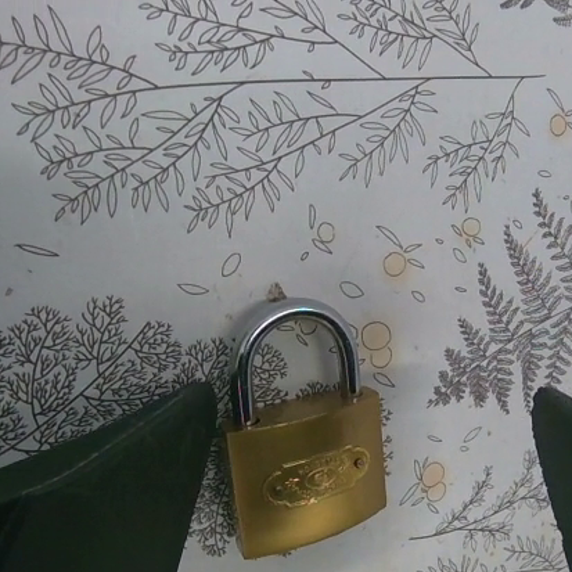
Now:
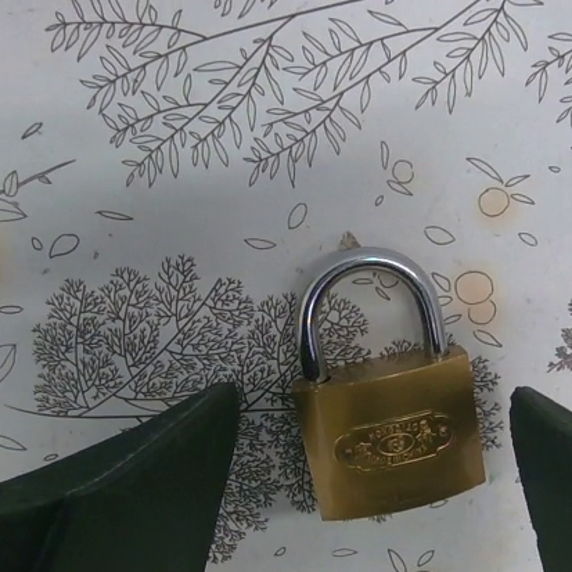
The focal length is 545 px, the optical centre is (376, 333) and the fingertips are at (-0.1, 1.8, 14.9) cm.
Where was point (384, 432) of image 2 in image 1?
[311, 468]
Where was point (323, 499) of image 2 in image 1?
[246, 537]
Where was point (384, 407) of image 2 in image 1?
[313, 444]
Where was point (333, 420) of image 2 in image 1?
[265, 459]
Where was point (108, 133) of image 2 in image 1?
[40, 164]
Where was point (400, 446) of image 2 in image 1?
[325, 479]
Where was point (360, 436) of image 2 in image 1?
[290, 473]
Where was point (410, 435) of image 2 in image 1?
[333, 468]
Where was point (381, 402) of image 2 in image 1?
[310, 440]
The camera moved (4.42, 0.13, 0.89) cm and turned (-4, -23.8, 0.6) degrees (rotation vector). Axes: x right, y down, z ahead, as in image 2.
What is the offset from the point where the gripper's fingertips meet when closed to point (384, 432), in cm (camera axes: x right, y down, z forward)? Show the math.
In image 1: (311, 468)
Lens distortion: small
With the camera's turn undone = (311, 468) rotated by (4, 23.8, -0.6) degrees = (543, 432)
Parallax in x = 543 - 384 = 159 px
Pixels from centre = 543 - 376 = 167 px
Depth = (focal length * move right - pixels from centre * move ahead) / parallax = (545 * 4.42 - 167 * 0.89) / 159 = (2408.9 - 148.63) / 159 = 2260.27 / 159 = 14.2 cm
Right of the camera = (x - centre x) * depth / focal length = (384 - 376) * 14.2 / 545 = 0.2 cm
Down from the camera = (y - centre y) * depth / focal length = (432 - 333) * 14.2 / 545 = 2.6 cm
From the fingertips = (right, down, depth) - fingertips = (0.2, 2.6, 14.2) - (-0.1, 1.8, 14.9) = (0.3, 0.8, -0.7) cm
Would the fingertips close on that exact spot? yes
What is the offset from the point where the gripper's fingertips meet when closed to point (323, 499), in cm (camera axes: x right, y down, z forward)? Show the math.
In image 1: (246, 537)
Lens distortion: small
With the camera's turn undone = (246, 537) rotated by (4, 23.8, -0.6) degrees = (478, 493)
Parallax in x = 478 - 323 = 155 px
Pixels from centre = 478 - 376 = 102 px
Depth = (focal length * move right - pixels from centre * move ahead) / parallax = (545 * 4.42 - 102 * 0.89) / 155 = (2408.9 - 90.78) / 155 = 2318.12 / 155 = 15.0 cm
Right of the camera = (x - centre x) * depth / focal length = (323 - 376) * 15.0 / 545 = -1.5 cm
Down from the camera = (y - centre y) * depth / focal length = (499 - 333) * 15.0 / 545 = 4.6 cm
From the fingertips = (right, down, depth) - fingertips = (-1.5, 4.6, 15.0) - (-0.1, 1.8, 14.9) = (-1.4, 2.8, 0.1) cm
Would the fingertips close on that exact spot? no
